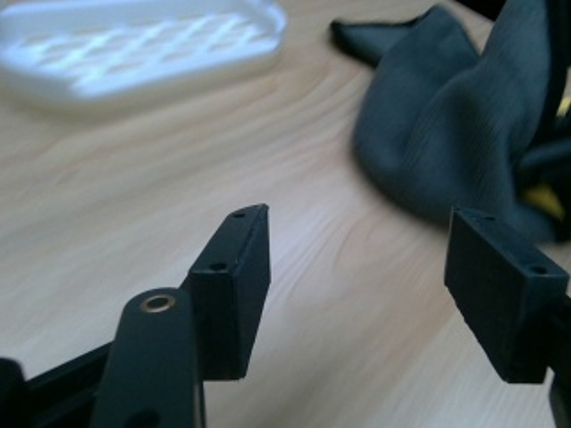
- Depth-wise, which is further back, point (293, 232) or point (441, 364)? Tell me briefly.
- The more distant is point (293, 232).
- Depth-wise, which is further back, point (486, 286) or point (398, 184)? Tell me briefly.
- The more distant is point (398, 184).
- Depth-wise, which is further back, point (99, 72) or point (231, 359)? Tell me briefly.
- The more distant is point (99, 72).
